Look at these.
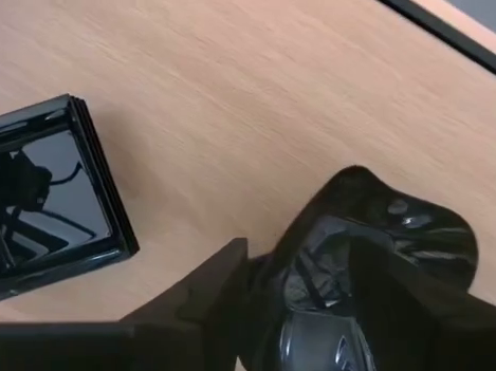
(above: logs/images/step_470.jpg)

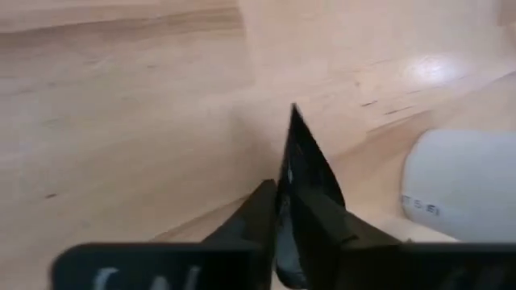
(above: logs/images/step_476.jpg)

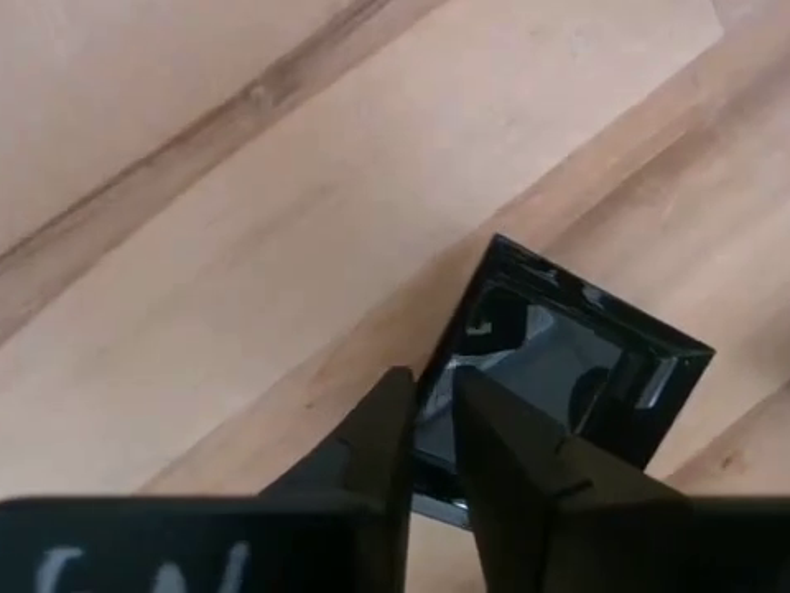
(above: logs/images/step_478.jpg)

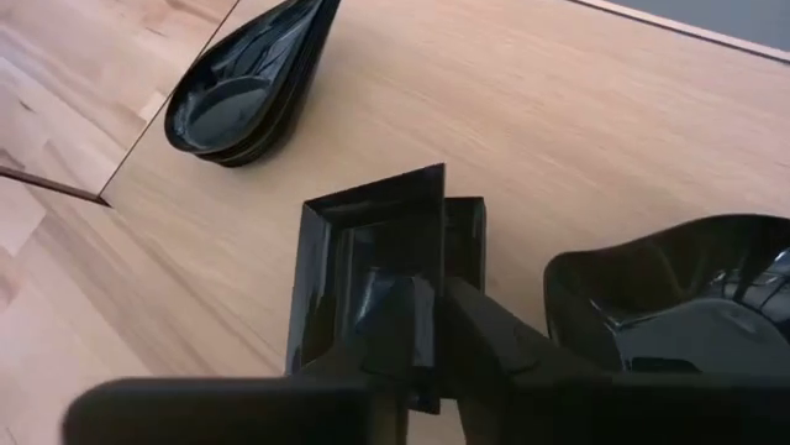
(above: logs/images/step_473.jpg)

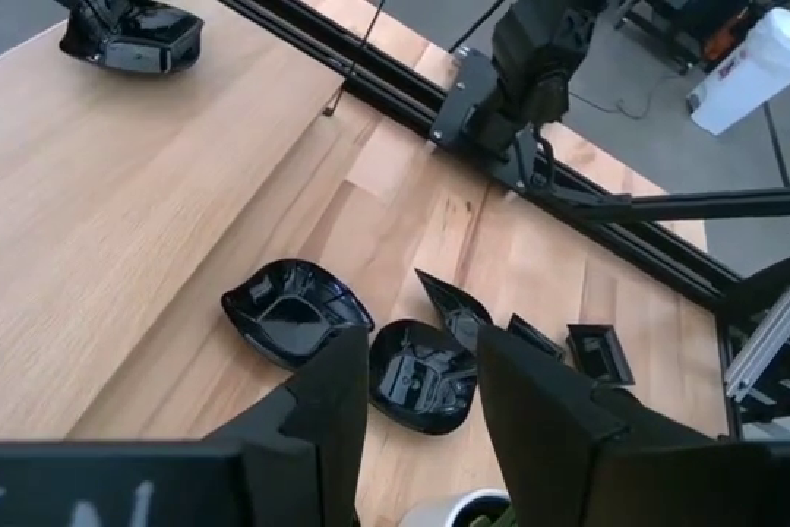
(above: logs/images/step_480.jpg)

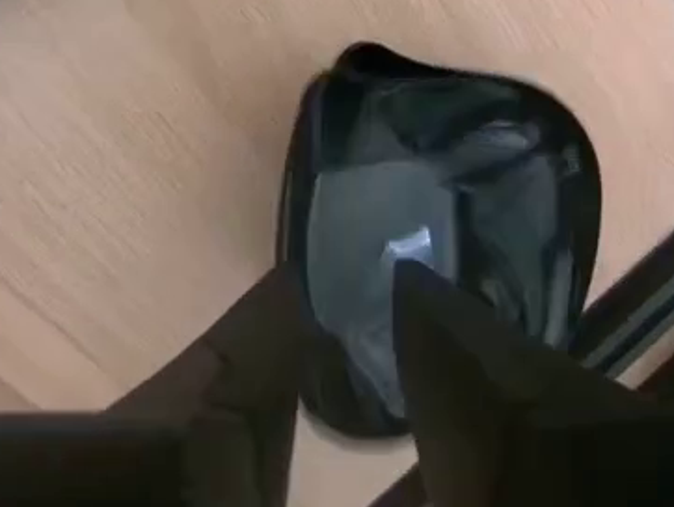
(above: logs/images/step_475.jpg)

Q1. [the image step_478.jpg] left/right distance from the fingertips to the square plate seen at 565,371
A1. That's 28 mm to the right.

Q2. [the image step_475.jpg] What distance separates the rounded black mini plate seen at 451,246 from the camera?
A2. 143 mm, roughly.

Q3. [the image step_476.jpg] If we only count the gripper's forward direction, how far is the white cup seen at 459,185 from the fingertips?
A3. Roughly 38 mm.

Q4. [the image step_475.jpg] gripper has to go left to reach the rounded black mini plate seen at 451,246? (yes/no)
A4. No.

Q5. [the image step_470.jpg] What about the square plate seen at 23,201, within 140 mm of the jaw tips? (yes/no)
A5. Yes.

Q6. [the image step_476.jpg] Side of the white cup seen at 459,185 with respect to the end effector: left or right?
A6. Should be right.

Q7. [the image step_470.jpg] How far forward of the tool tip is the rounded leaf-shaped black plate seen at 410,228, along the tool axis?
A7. 16 mm forward.

